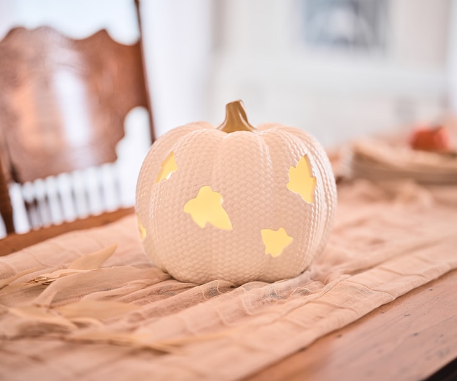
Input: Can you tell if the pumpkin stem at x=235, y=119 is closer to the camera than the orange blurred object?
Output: yes
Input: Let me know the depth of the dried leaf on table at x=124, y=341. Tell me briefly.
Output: Depth: 0.63 m.
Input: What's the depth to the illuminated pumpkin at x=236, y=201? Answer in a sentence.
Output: It's 0.71 m away.
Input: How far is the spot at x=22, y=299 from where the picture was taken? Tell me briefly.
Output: Maybe 0.71 m.
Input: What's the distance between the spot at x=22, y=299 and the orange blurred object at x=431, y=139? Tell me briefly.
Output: Roughly 0.77 m in a straight line.
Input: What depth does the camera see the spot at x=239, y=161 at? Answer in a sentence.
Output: It's about 0.72 m away.
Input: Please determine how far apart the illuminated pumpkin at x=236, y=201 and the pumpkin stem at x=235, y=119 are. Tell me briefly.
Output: About 0.11 m apart.
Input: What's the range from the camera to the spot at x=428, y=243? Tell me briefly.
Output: Roughly 0.88 m from the viewpoint.
